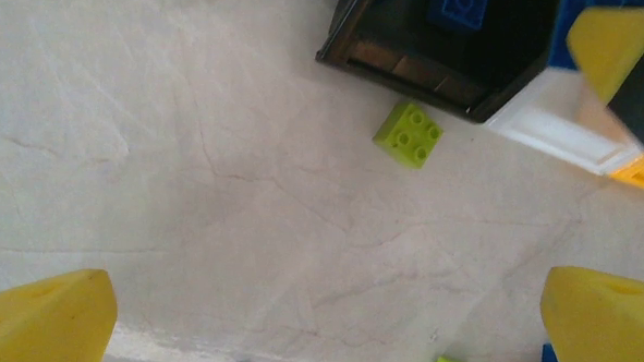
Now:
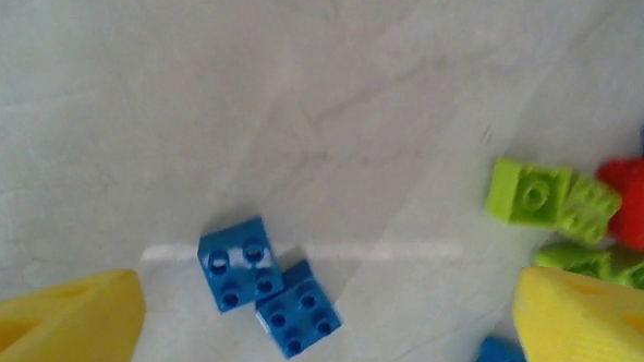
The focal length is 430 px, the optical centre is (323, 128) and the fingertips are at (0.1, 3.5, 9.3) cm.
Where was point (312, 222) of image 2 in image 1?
out of view
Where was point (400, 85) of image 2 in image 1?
[382, 288]
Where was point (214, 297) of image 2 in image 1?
out of view
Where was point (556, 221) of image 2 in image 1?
out of view
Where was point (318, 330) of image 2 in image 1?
out of view
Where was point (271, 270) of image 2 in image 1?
out of view
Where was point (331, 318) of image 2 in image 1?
out of view
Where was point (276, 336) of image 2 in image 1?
out of view
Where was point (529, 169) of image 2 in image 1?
out of view
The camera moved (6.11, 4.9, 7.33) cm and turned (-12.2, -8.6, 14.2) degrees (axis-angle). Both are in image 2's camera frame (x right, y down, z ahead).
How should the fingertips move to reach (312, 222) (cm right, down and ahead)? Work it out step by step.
In image 1: out of view, so can't triangulate
Estimated depth ≈ 21.7 cm
Right of the camera = (x - centre x) · depth / focal length = (312 - 323) · 21.7 / 430 = -0.6 cm
Down from the camera = (y - centre y) · depth / focal length = (222 - 128) · 21.7 / 430 = 4.7 cm
From the fingertips = (right, down, depth) - fingertips = (-0.6, 4.7, 21.7) - (0.1, 3.5, 9.3) = (-0.7, 1.2, 12.4) cm
Would the fingertips close on that exact spot? no
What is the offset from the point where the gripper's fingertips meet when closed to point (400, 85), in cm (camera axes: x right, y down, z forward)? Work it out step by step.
In image 1: (382, 288)
Lens distortion: small
Without the rotation = (382, 288) rotated by (12.2, 8.6, -14.2) degrees = (471, 168)
Shift in y = 168 - 85 = 83 px
Pixels from centre = 168 - 128 = 40 px
Depth = (focal length · move down - pixels from centre · move ahead) / shift = (430 · 4.9 - 40 · 7.33) / 83 = (2107 - 293.2) / 83 = 1813.8 / 83 = 21.9 cm
Right of the camera = (x - centre x) · depth / focal length = (400 - 323) · 21.9 / 430 = 3.9 cm
Down from the camera = (y - centre y) · depth / focal length = (85 - 128) · 21.9 / 430 = -2.2 cm
From the fingertips = (right, down, depth) - fingertips = (3.9, -2.2, 21.9) - (0.1, 3.5, 9.3) = (3.8, -5.7, 12.6) cm
Would the fingertips close on that exact spot? no
